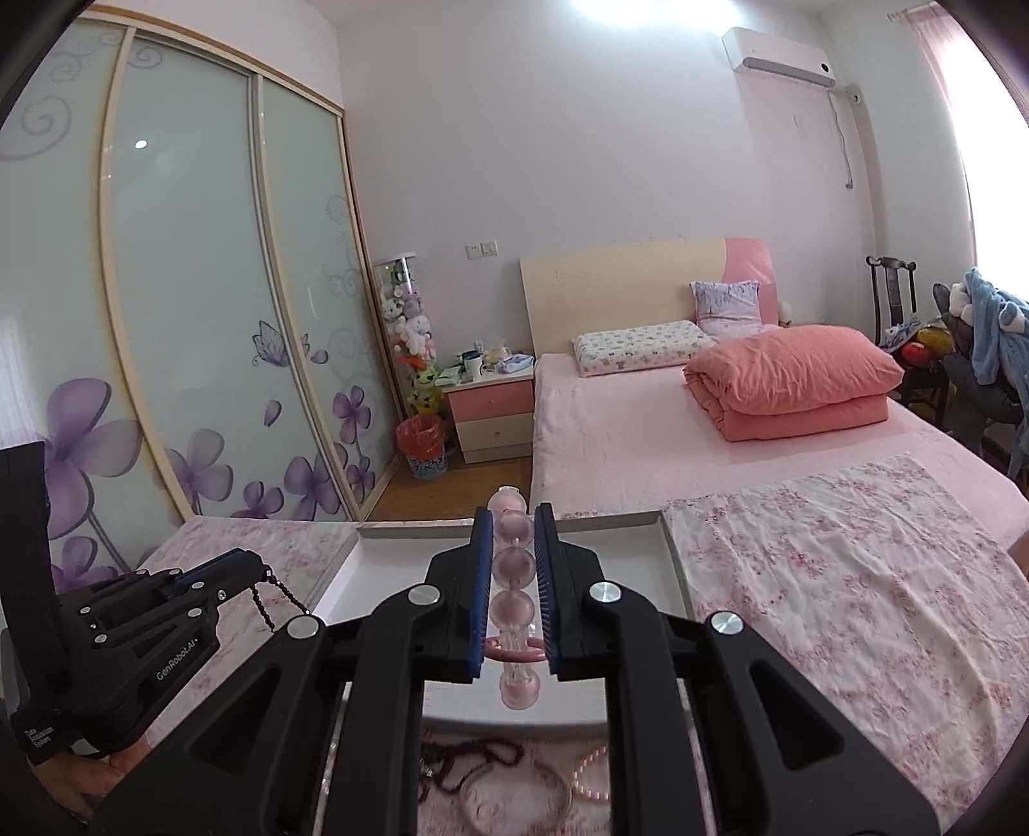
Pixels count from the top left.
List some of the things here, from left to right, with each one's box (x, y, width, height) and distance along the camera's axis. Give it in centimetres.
- white tray: [312, 512, 379, 219]; 34.1 cm
- trash bin: [396, 415, 51, 65]; 199.3 cm
- pink nightstand: [441, 364, 93, 99]; 203.8 cm
- pink bed: [531, 354, 498, 216]; 117.6 cm
- white patterned pillow: [574, 320, 142, 57]; 170.4 cm
- pink folded quilt: [684, 325, 219, 116]; 90.7 cm
- white patterned pillow: [691, 280, 73, 61]; 185.5 cm

